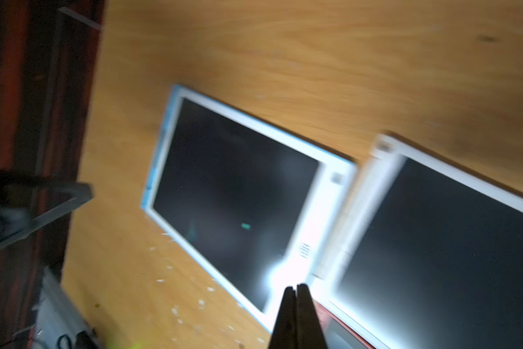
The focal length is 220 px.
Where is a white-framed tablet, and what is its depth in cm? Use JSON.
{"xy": [245, 191], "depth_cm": 25.0}
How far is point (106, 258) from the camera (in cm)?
39.1
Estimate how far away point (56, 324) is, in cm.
46.0
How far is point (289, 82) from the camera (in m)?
0.232
